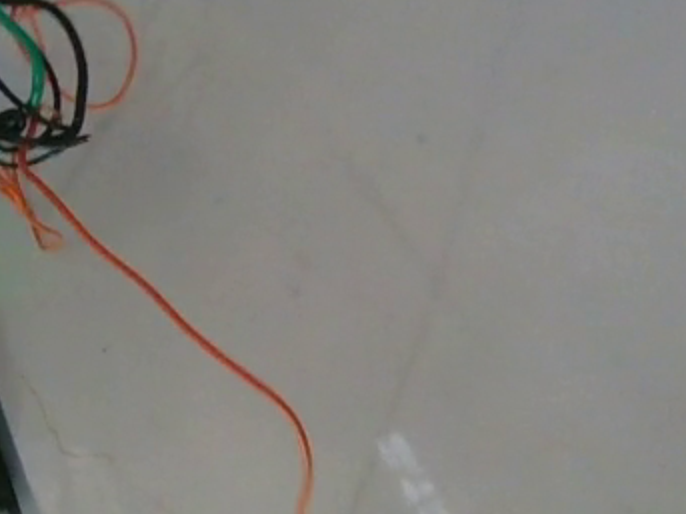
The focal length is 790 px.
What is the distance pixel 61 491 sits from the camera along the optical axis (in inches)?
10.25

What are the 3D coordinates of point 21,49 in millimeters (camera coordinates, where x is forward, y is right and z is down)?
(325, -132, -85)

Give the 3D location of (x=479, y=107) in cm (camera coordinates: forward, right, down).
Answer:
(20.1, 3.4, -3.7)

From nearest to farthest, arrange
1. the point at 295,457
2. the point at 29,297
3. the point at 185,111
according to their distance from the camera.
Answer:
the point at 295,457 < the point at 185,111 < the point at 29,297

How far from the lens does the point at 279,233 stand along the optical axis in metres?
0.23

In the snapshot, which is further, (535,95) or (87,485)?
(87,485)

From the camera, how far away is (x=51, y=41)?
0.32 meters

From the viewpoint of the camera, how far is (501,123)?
19.7 cm

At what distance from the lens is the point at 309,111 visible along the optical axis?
9.16 inches

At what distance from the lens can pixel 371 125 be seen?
0.22m

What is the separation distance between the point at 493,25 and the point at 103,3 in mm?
165

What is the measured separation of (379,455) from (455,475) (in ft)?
0.07

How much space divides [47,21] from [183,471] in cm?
19.6

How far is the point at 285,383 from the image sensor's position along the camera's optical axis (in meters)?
0.22

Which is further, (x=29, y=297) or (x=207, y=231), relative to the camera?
(x=29, y=297)

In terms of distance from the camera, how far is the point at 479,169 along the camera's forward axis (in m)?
0.20

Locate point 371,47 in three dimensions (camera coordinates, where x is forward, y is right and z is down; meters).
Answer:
(0.225, 0.008, -0.057)

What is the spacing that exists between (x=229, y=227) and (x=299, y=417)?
64 mm

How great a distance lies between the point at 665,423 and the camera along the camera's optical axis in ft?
0.53

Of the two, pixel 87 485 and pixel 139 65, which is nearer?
pixel 87 485

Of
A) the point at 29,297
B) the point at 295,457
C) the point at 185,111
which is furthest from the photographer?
the point at 29,297

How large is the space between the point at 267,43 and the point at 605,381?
145 millimetres

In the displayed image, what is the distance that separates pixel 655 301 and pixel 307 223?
3.81 inches
